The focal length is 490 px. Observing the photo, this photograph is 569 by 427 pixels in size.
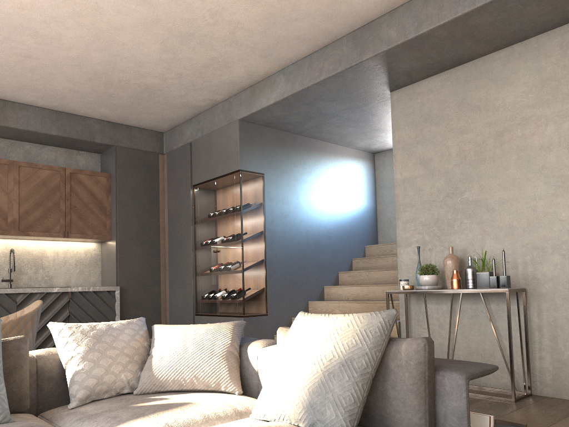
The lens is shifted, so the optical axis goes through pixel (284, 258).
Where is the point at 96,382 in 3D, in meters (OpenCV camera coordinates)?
(-0.86, 0.57, 2.26)

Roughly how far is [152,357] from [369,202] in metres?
5.00

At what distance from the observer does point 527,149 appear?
383 cm

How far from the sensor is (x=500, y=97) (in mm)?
3992

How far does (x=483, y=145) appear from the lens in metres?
4.09

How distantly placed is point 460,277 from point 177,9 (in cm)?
318

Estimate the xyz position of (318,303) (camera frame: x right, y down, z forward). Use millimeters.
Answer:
(401, 541, 5859)

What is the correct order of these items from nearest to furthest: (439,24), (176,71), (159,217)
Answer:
(439,24), (176,71), (159,217)

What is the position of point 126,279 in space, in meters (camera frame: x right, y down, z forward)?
(-2.01, 0.27, 6.24)

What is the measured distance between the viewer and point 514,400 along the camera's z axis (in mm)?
3539

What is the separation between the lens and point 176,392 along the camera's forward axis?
237cm

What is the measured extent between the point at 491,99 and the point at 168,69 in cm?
301

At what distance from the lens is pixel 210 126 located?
5882mm

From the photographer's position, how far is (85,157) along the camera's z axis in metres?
6.50

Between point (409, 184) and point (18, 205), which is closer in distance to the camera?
point (409, 184)

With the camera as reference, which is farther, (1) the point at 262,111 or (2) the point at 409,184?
(1) the point at 262,111

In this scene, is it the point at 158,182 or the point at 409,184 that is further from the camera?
the point at 158,182

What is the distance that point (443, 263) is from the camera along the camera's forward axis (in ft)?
13.6

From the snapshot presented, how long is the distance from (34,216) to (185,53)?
272 centimetres

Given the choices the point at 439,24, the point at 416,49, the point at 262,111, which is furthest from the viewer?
the point at 262,111

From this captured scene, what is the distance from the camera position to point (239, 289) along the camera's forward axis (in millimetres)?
5397

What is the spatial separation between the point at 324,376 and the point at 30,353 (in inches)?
61.7

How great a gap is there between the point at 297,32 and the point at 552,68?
2044 millimetres
